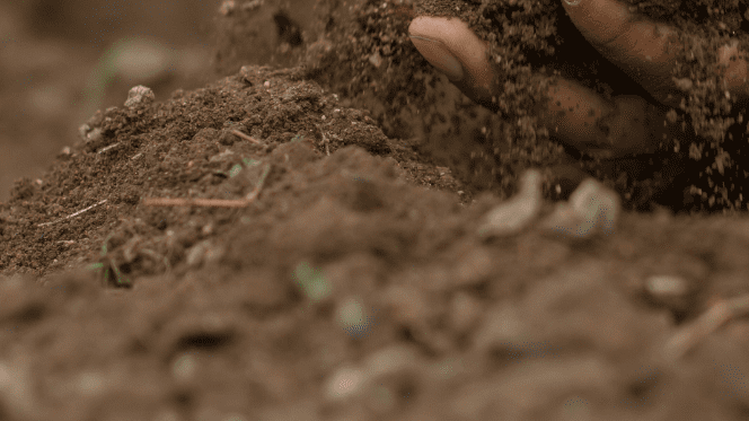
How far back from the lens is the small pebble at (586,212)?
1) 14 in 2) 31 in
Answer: 1
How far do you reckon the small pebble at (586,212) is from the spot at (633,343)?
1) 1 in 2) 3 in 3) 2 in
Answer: 3
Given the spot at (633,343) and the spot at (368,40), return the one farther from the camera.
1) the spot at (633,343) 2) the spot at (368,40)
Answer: 2
